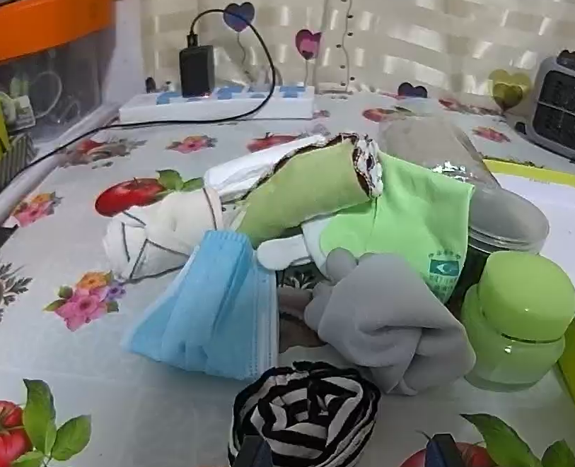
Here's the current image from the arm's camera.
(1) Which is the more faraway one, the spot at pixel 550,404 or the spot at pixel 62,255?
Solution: spot at pixel 62,255
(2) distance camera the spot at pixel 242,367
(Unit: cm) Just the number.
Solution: 19.8
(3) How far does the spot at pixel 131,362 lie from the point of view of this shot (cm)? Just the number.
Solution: 22.4
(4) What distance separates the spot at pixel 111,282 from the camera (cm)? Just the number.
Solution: 28.3
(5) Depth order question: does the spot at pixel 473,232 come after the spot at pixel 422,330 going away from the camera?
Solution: Yep
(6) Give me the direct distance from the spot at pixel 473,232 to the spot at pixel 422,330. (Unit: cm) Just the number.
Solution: 7.4
